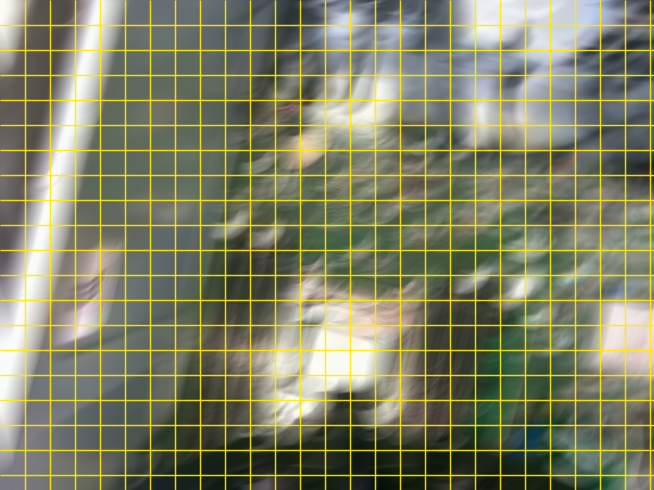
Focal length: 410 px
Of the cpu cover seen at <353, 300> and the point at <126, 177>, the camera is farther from the cpu cover seen at <353, 300>.
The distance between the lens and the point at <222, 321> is 23.7cm.
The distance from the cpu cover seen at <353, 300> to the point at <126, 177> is 14.0cm.
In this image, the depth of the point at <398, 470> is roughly 9.3cm.
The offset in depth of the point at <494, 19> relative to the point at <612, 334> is -7.1cm.
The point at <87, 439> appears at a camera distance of 15.3cm.
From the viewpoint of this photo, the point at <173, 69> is 14.0cm away.
